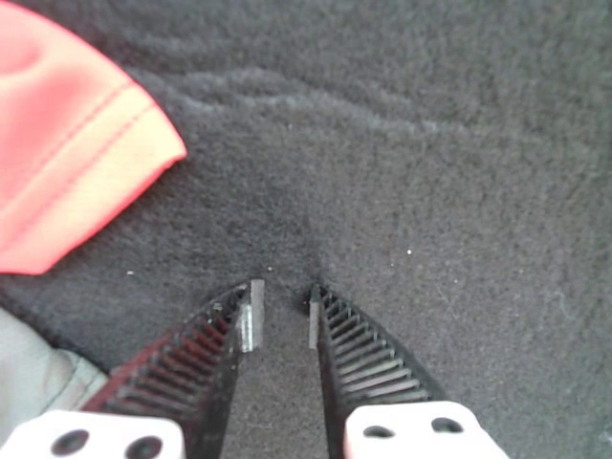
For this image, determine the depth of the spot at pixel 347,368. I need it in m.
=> I'd say 0.09 meters.
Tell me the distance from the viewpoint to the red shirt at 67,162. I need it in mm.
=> About 126 millimeters from the camera.
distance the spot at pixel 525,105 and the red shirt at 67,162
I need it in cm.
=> Somewhere around 14 centimeters.
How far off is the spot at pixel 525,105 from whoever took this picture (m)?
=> It's about 0.14 meters away.
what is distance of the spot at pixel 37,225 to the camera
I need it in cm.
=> That's 13 centimeters.
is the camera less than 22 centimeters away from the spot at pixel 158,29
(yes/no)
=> yes
